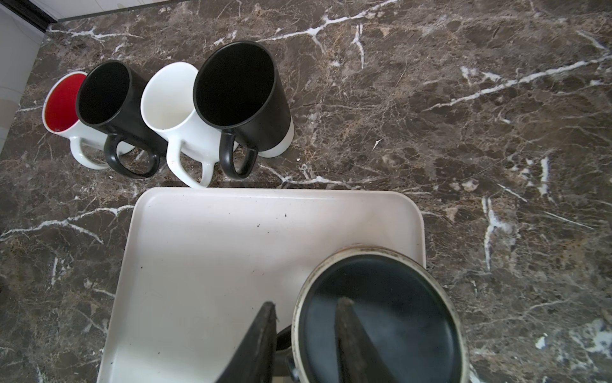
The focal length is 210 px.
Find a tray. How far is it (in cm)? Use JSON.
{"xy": [224, 250], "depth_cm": 27.9}
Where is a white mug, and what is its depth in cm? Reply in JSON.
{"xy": [60, 120], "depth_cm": 29.8}
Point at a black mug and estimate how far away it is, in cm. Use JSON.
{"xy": [109, 96], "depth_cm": 28.4}
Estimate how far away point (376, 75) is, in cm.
28.8
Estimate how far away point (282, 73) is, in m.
0.320
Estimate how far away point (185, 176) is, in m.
0.251
